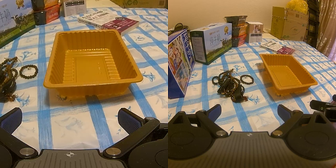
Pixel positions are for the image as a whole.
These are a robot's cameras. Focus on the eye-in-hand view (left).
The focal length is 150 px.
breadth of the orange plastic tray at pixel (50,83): 0.211 meters
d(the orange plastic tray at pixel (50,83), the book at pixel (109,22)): 0.482 meters
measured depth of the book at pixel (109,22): 0.641 meters
